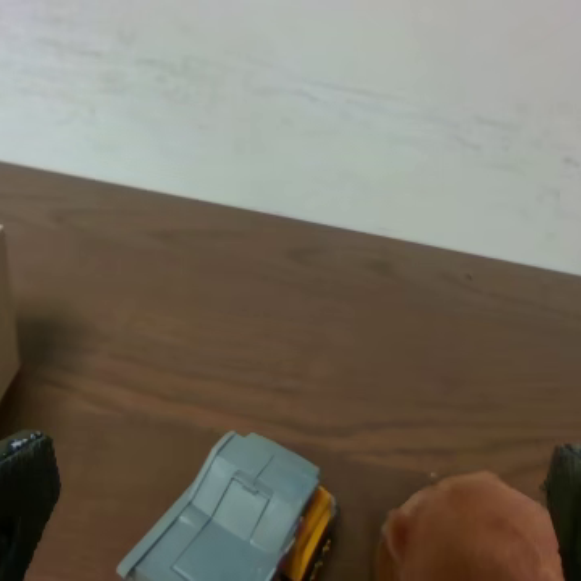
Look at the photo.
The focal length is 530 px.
In the horizontal range covered by the grey-yellow toy car seen at (229, 517) and the brown plush seen at (472, 533), is the brown plush seen at (472, 533) at the left or right end?
=> right
If the brown plush seen at (472, 533) were knocked straight sideways toward the closer of the photo's left and right edges, which edge would it head for, right or left?
=> right
